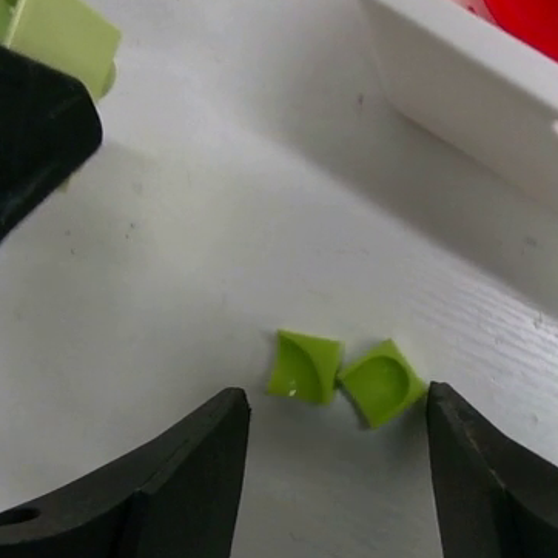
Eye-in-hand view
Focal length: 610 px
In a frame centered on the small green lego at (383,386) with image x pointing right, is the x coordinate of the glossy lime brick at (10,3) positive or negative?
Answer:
negative
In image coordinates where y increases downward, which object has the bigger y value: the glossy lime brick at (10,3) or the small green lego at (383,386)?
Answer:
the small green lego
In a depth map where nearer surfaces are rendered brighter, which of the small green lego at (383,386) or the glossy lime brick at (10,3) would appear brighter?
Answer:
the glossy lime brick
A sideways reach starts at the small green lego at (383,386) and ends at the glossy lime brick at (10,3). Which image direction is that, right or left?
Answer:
left
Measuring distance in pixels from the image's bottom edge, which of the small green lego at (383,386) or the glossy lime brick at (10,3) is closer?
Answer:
the small green lego
